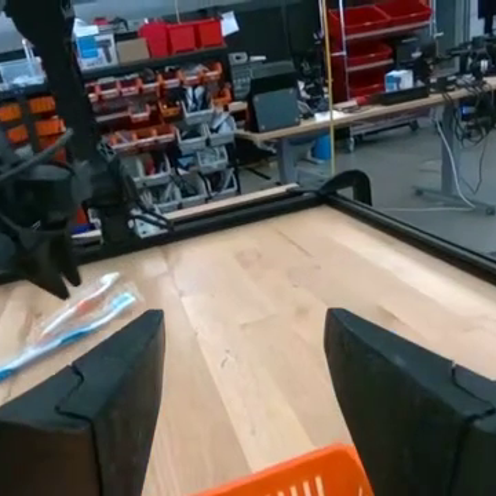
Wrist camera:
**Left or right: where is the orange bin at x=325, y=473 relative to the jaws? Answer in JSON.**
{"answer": "right"}

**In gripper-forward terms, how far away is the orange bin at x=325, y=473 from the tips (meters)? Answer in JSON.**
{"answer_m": 0.08}

